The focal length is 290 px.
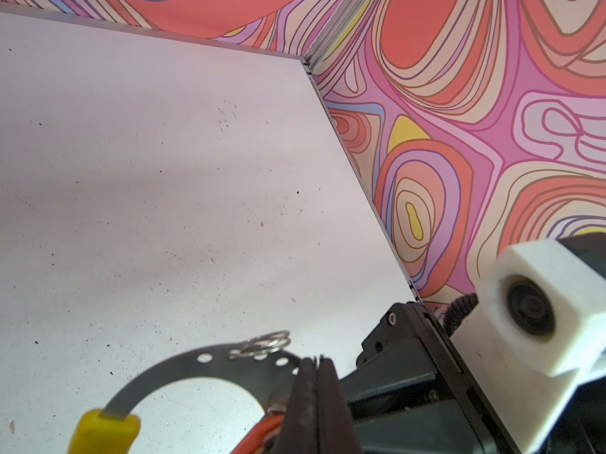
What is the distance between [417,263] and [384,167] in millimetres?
249

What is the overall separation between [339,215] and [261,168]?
20.1 centimetres

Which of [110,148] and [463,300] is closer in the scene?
[463,300]

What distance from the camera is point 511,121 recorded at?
534mm

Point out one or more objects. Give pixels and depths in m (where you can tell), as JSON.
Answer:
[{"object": "red oval plastic key tag", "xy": [256, 436], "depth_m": 0.111}, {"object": "large flat grey keyring", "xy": [184, 364]}]

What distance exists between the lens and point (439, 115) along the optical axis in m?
0.63

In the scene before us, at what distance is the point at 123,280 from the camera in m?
0.39

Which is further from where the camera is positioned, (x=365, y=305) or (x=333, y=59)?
(x=333, y=59)

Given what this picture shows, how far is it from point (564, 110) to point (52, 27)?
83.9 cm

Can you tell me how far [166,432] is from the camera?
0.36m

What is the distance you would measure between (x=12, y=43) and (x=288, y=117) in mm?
454

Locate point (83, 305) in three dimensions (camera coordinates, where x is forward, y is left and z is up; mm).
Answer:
(360, 256, -84)

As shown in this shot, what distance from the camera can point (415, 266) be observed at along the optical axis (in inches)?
30.14

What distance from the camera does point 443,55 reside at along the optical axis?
1.940ft

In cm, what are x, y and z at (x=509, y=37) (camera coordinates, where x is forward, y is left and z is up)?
(50.4, -37.9, 32.6)

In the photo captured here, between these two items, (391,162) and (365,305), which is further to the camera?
(391,162)

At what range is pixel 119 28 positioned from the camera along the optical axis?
523 millimetres

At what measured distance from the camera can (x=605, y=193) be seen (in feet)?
1.52
